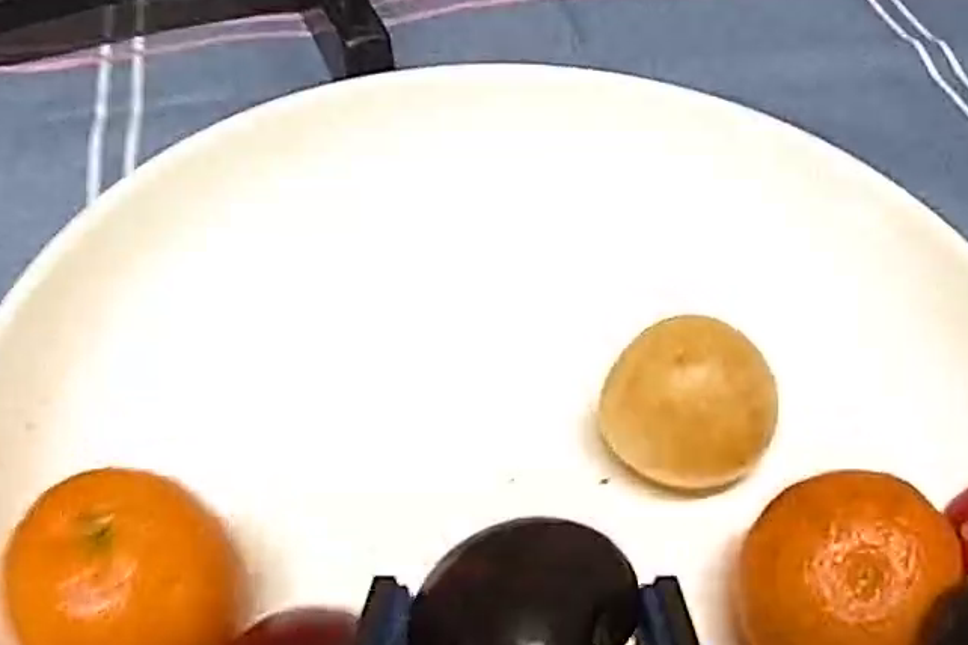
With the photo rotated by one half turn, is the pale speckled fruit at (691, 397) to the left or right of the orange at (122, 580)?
left
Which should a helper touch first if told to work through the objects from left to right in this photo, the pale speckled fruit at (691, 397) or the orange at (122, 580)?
the orange
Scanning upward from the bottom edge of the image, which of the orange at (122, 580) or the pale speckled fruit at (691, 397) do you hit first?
the orange
